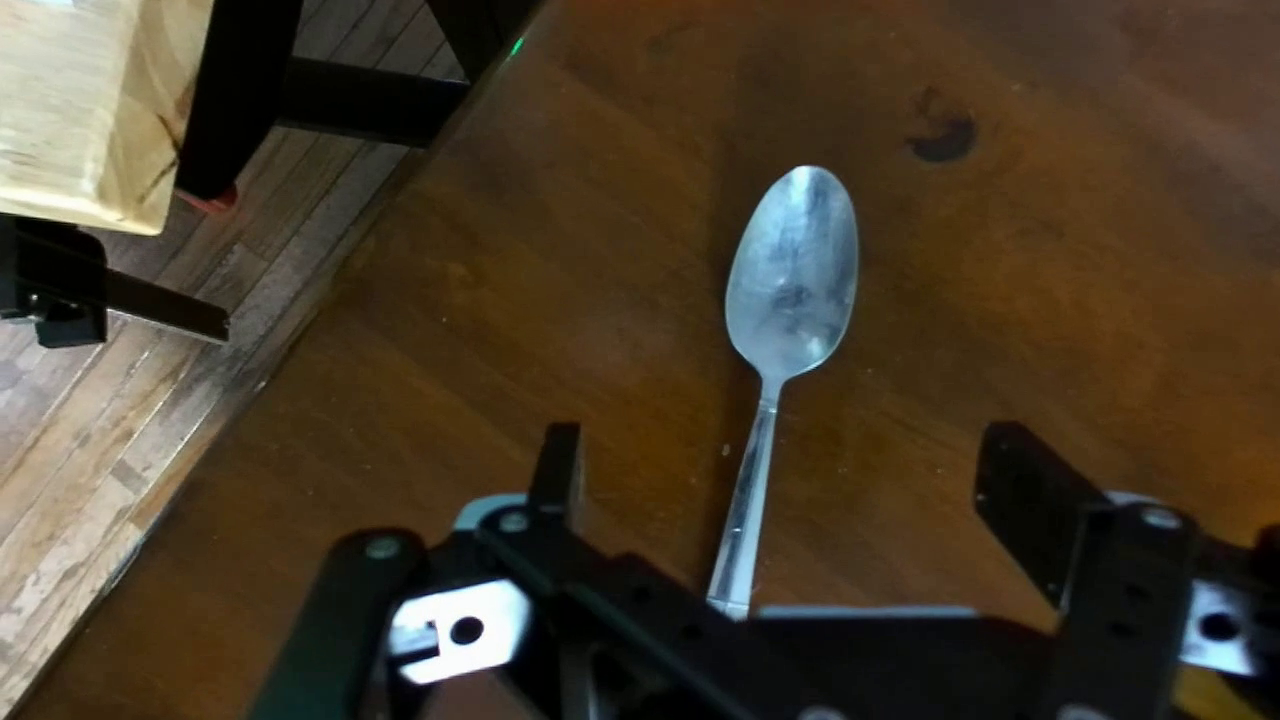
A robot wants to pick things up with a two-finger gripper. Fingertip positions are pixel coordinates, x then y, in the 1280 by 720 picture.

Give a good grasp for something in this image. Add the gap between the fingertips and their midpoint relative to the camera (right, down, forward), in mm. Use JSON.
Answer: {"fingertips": [[686, 286], [891, 292]], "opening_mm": 56, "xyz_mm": [39, -21, 201]}

